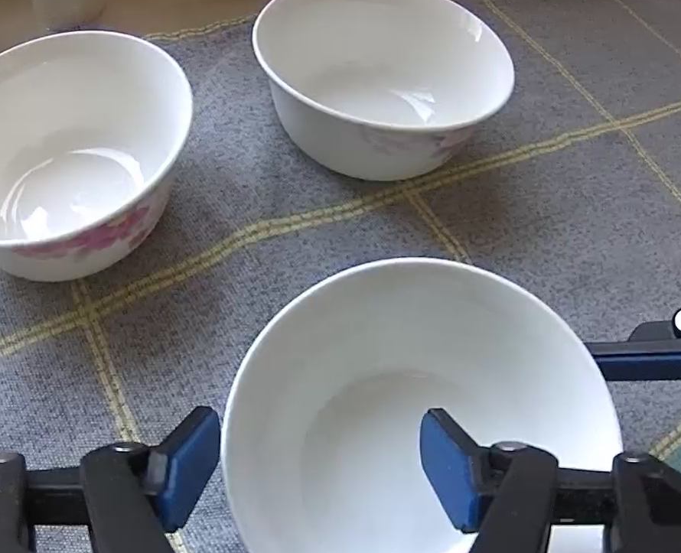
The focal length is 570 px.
distance camera to the point at (149,286)	210 millimeters
shallower of the point at (239,466) and the point at (597,156)	the point at (239,466)
depth to the point at (418,74)	271 millimeters
